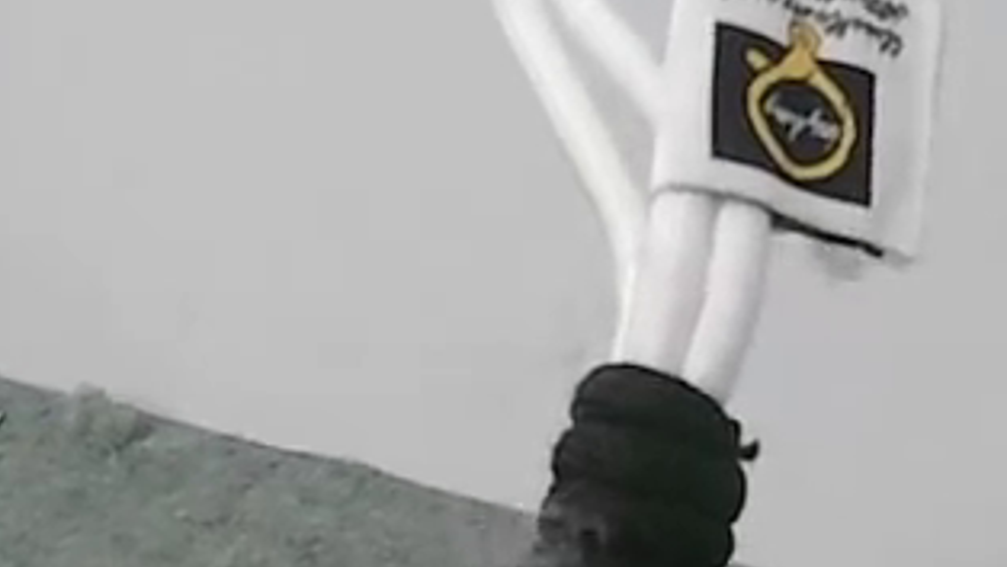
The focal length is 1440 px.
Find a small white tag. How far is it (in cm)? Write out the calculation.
Location: (800, 52)
Opposite edges: (668, 68), (932, 104)
Size in the image = √((932 − 668)² + (104 − 68)²) = 266 px
Real size ≈ 2.5 cm
Depth = focal length × real size / size in the image = 1440 × 2.5 / 266 = 13.5 cm
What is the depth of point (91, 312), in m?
0.53
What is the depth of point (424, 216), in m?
0.47
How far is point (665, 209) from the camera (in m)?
0.13
